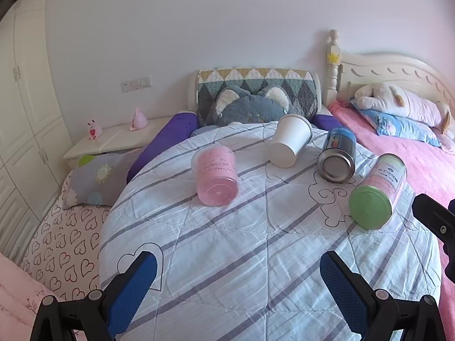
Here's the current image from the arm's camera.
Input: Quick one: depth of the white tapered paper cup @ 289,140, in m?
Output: The white tapered paper cup @ 289,140 sits about 0.309 m away.
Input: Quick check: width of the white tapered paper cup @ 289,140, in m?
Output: 0.056 m, roughly.
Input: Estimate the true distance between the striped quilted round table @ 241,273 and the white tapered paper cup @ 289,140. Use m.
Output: Somewhere around 0.221 m.
